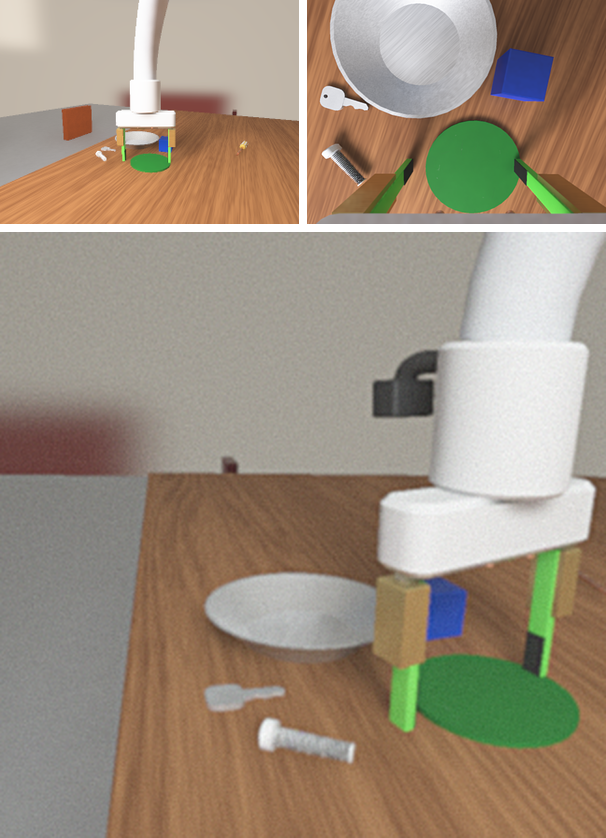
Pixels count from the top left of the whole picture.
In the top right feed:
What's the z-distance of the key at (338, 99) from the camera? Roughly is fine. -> 16 cm
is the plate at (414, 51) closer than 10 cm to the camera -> no
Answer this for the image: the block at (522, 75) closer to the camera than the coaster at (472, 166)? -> yes
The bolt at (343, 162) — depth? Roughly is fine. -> 15 cm
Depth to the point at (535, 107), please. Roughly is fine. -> 17 cm
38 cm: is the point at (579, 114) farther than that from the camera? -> no
